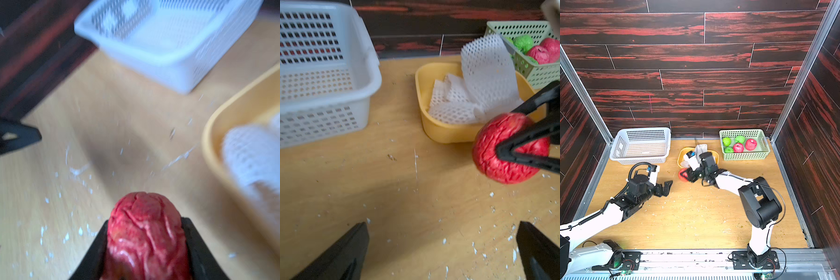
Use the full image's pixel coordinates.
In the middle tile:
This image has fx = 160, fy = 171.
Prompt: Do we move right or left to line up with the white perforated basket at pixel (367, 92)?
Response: left

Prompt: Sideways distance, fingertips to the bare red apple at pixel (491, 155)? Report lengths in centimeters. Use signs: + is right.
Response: 5.2

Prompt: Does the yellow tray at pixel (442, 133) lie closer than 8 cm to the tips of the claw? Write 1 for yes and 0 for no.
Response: 0

